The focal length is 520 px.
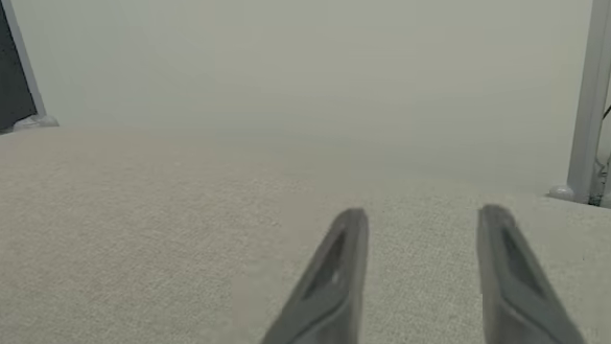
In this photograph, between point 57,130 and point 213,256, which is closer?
point 213,256

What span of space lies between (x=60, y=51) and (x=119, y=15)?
0.542 feet

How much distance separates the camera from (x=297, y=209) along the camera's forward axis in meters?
0.400

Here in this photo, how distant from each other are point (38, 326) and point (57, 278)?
45 millimetres

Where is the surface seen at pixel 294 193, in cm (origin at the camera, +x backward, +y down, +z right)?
(-42.7, 1.8, -0.8)

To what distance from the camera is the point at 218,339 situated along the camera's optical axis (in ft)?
0.919

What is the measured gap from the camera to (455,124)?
2.252 ft

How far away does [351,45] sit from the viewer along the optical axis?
718 mm

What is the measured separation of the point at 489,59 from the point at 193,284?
478 millimetres

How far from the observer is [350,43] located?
0.717 meters

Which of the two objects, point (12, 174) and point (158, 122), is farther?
point (158, 122)

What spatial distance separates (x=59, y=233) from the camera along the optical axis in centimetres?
40.3

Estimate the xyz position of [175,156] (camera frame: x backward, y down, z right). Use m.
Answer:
(-0.532, -0.015, -0.121)

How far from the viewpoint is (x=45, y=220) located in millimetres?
426

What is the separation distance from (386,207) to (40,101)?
0.883m

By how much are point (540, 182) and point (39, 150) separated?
590 millimetres

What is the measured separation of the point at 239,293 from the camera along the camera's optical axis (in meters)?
0.311

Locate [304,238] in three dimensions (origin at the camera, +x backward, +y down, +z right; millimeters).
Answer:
(-358, 46, 0)

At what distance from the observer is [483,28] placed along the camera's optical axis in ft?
2.036

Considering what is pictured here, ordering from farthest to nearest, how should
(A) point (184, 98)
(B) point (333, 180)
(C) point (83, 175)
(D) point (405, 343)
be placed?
(A) point (184, 98) → (C) point (83, 175) → (B) point (333, 180) → (D) point (405, 343)

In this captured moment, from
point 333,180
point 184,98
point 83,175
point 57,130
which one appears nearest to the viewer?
point 333,180

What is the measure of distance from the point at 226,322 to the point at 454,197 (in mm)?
208

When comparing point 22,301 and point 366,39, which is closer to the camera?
point 22,301
